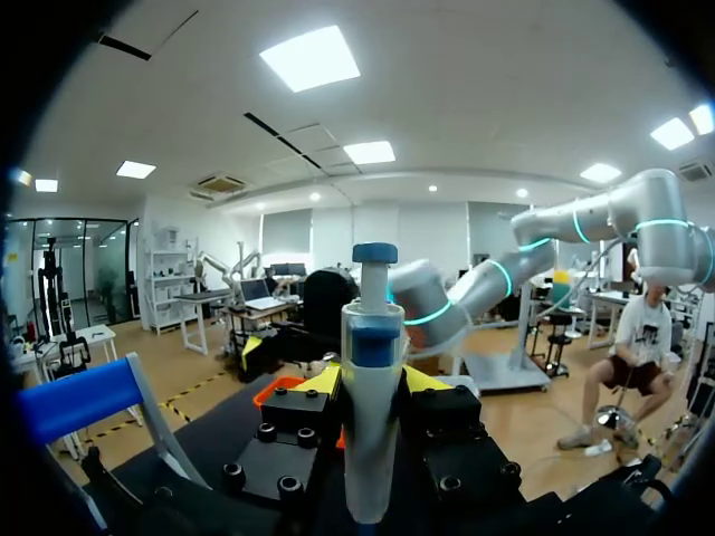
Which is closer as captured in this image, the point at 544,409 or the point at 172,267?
the point at 544,409

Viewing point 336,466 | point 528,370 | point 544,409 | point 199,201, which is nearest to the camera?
point 336,466

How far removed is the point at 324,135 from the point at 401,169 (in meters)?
1.52

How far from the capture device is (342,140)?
98.18 inches

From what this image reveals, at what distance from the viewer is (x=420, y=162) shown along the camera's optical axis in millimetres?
3169

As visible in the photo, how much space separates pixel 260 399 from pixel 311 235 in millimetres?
5440

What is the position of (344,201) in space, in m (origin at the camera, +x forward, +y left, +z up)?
(5.044, 0.529, 1.719)

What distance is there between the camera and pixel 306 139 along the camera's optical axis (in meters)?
2.38

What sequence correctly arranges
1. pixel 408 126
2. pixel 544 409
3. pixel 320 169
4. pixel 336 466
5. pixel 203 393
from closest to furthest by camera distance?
pixel 336 466 < pixel 544 409 < pixel 203 393 < pixel 408 126 < pixel 320 169

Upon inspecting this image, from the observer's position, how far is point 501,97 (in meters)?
1.36

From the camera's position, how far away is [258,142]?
7.439 ft

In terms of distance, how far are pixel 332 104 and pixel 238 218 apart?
15.810 feet

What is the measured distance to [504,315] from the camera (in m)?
3.83

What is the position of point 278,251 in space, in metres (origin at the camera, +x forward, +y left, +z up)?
(5.857, 2.341, 0.714)

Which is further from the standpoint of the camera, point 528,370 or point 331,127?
point 331,127

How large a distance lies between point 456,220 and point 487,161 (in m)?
2.11

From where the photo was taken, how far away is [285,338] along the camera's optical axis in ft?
0.96

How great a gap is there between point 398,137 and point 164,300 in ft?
15.09

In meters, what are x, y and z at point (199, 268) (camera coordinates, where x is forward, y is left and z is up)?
(2.328, 2.034, 0.128)

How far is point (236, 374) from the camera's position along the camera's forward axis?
2.08 m

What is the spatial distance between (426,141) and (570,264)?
4.64 metres

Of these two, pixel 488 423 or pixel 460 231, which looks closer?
pixel 488 423

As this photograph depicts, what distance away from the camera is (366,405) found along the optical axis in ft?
0.30
